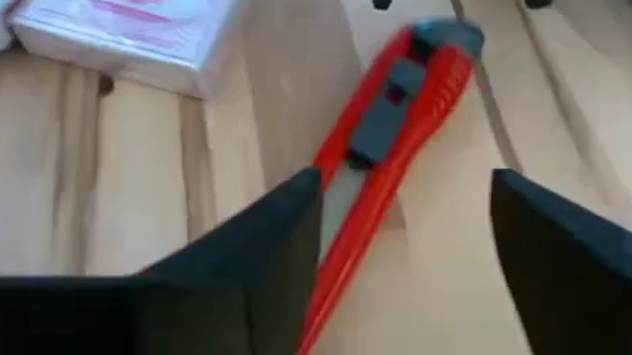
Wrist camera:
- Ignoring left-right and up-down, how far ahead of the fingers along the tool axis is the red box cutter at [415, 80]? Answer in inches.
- It's 3.3 inches.
